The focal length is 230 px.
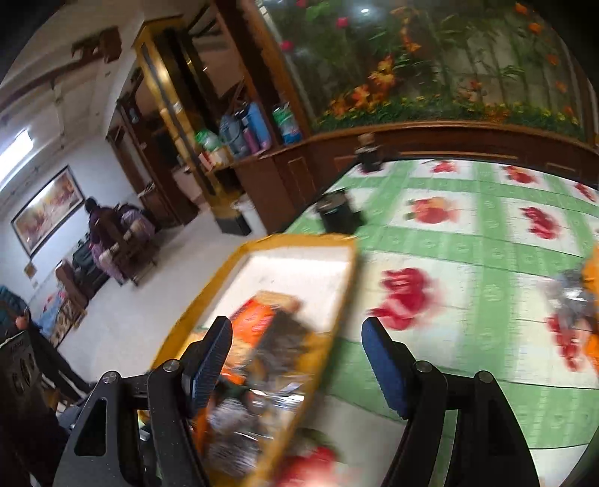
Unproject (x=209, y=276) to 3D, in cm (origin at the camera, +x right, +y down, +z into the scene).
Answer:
(-77.7, 16.3, 194.7)

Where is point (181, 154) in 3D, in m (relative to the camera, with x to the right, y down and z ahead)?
(-1.170, -1.058, 1.972)

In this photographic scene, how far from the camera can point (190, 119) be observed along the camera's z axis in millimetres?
1599

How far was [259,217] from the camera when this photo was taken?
186.9 cm

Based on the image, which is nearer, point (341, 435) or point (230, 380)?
point (341, 435)

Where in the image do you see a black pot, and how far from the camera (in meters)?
[337,213], 0.325 meters

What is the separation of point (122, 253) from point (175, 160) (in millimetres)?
2486

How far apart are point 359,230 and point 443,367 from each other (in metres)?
0.243

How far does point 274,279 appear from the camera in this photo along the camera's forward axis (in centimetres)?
32.2

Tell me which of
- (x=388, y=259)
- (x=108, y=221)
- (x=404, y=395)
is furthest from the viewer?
(x=108, y=221)

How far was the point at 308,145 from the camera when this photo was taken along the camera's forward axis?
1330mm

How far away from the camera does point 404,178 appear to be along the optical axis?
0.440m

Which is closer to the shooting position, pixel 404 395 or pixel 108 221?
pixel 404 395

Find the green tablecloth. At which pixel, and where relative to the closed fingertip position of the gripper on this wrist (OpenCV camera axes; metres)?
[467, 239], offset (0.233, -0.062, 0.120)

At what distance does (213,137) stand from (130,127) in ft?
7.140

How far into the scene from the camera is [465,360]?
149 mm

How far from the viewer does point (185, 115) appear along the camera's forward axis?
155.4 centimetres

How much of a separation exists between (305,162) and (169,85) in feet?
4.899

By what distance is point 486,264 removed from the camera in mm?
209
